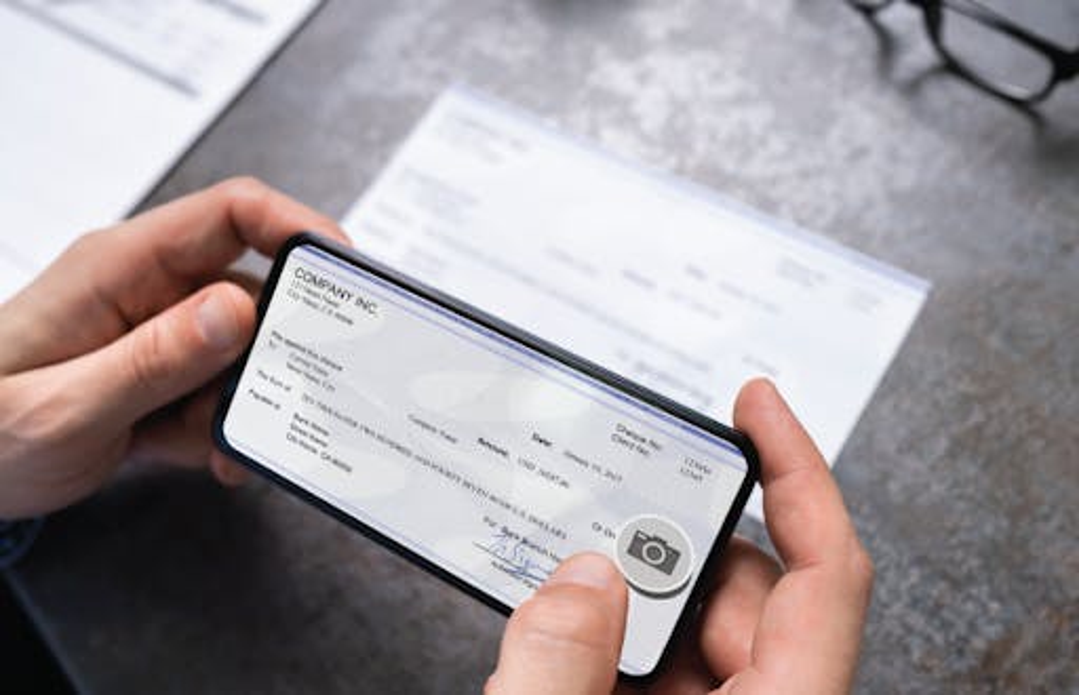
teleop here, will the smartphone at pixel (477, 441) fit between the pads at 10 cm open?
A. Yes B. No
A
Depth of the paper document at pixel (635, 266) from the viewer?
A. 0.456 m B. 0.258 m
A
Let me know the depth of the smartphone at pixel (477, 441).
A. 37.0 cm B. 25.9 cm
A
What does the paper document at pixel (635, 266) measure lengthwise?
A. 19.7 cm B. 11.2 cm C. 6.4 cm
A
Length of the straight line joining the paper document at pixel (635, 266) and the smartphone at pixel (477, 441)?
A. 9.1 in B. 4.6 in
B
